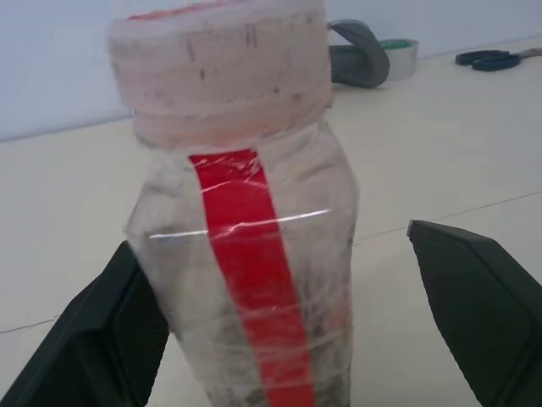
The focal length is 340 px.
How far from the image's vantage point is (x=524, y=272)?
0.066 meters

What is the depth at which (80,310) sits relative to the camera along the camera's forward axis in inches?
2.39

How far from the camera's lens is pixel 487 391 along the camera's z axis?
0.067 meters

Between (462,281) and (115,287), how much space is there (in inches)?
2.90

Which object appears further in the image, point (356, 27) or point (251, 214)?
point (356, 27)

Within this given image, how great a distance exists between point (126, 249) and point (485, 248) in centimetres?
8.0

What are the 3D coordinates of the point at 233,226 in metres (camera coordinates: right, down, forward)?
(-0.007, 0.004, 0.059)

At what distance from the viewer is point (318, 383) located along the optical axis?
0.279ft

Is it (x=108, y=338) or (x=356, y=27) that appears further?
(x=356, y=27)

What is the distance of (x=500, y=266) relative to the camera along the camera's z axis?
67 millimetres

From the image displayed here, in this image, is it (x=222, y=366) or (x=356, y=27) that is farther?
(x=356, y=27)

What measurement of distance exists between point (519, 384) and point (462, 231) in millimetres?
34

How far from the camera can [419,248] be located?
9.5 cm

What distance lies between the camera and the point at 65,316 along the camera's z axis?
61mm

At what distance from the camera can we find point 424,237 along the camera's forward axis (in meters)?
0.092

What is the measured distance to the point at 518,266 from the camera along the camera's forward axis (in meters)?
0.067

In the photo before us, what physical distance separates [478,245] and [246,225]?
0.172 feet

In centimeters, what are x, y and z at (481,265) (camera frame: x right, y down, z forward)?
(4.3, 1.2, 6.8)

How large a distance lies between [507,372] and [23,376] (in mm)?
86

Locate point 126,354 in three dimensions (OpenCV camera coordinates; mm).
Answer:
(-28, 29, 63)

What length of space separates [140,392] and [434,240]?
0.078 m
